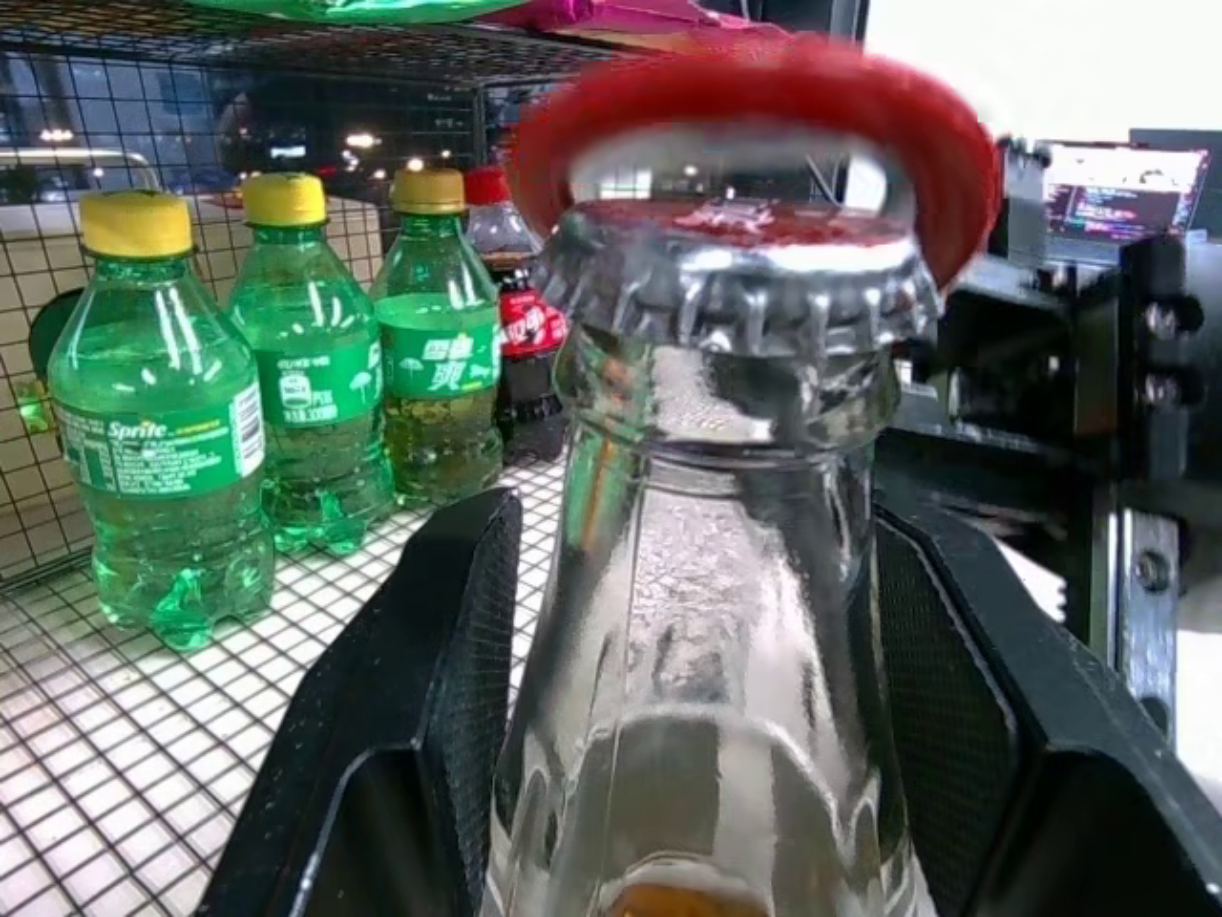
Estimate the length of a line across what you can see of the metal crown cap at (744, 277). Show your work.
Actual size ≈ 3.6 cm
Edges: (540, 257), (937, 296)
Size in the image = √((937 − 540)² + (296 − 257)²) = 399 px
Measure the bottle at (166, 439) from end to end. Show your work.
Actual size ≈ 16.1 cm
Edges: (111, 194), (210, 632)
Size in the image = √((210 − 111)² + (632 − 194)²) = 449 px
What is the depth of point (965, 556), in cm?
7.9
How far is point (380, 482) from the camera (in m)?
0.365
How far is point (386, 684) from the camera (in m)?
0.065
